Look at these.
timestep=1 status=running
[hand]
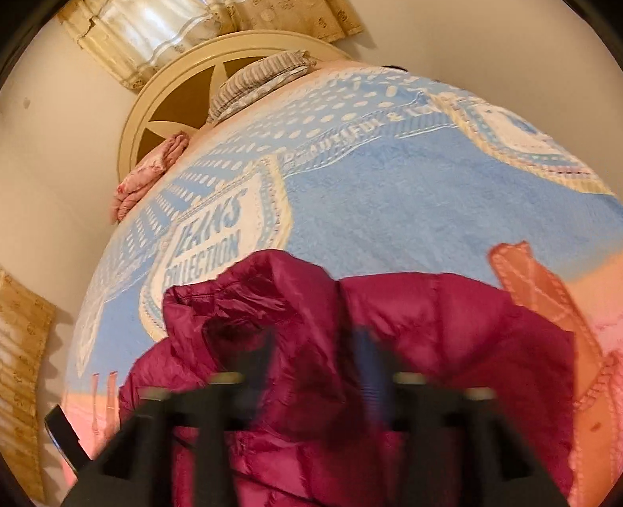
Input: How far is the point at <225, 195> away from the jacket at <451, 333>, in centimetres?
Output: approx. 40.3 cm
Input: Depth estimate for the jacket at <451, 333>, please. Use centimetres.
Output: approx. 10.7 cm
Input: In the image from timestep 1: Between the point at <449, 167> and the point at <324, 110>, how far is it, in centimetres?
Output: approx. 34.4 cm
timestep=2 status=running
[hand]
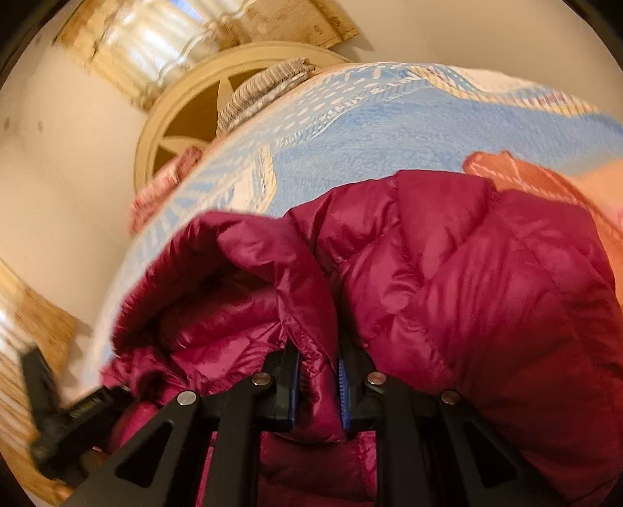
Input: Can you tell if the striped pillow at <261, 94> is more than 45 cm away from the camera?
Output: yes
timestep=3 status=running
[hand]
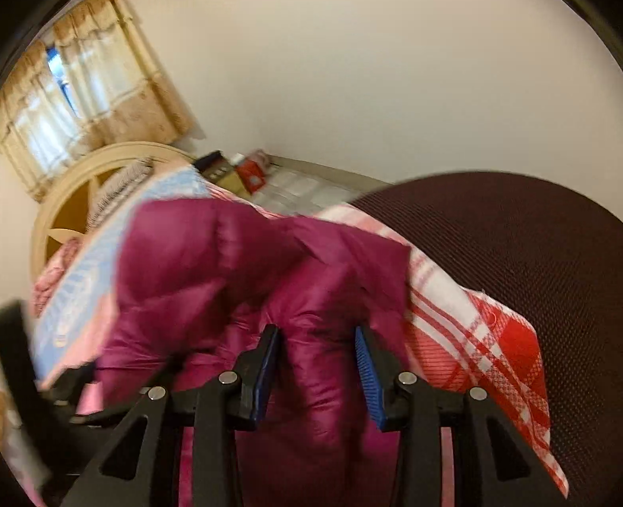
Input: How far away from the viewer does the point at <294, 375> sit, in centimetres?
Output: approx. 10.3 cm
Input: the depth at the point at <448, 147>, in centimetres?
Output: approx. 79.0 cm
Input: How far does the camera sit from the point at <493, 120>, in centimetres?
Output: approx. 54.7 cm
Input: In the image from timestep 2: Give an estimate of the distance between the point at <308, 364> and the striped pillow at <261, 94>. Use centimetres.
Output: approx. 131.1 cm
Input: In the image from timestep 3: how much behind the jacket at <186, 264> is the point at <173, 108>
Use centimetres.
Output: approx. 128.0 cm
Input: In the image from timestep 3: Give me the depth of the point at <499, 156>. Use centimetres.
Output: approx. 62.0 cm
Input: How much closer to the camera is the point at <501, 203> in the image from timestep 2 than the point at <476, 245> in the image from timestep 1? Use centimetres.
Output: 8.3 cm
